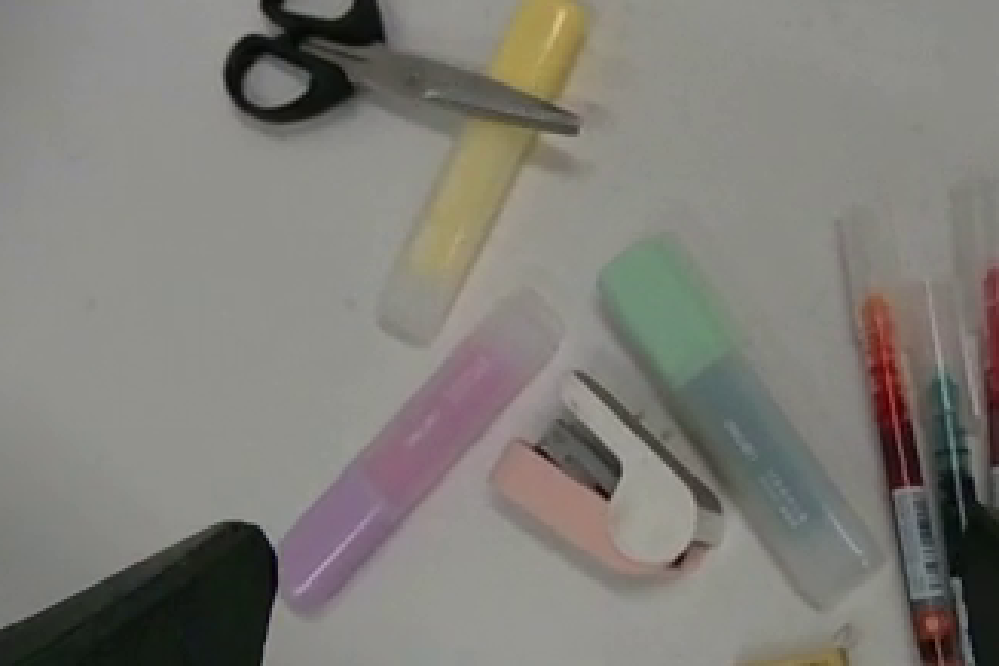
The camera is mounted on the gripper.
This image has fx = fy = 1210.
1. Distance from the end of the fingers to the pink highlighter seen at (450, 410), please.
Approx. 23.2 centimetres.
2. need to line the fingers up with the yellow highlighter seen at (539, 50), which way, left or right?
Left.
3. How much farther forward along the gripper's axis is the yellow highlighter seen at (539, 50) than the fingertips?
Approx. 24.9 centimetres.
